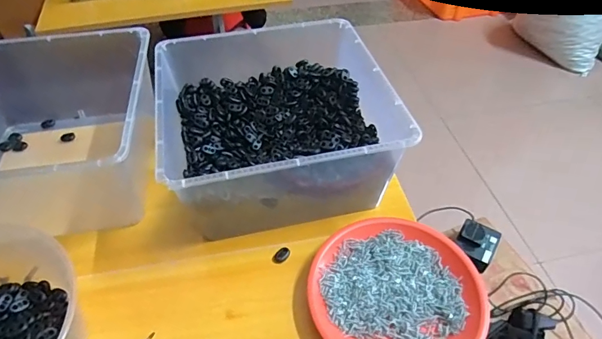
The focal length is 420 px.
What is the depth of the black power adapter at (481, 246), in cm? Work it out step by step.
Edges: (498, 231), (479, 272)
Actual size ~ 8.9 cm
Size in the image = sqrt((498 - 479)**2 + (272 - 231)**2) = 45 px
Depth = focal length * actual size / size in the image = 420 * 8.9 / 45 = 83.1 cm
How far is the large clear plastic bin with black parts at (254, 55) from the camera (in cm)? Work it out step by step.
Edges: (155, 132), (422, 132)
Actual size ~ 38.1 cm
Size in the image = 422 - 155 = 267 px
Depth = focal length * actual size / size in the image = 420 * 38.1 / 267 = 59.9 cm
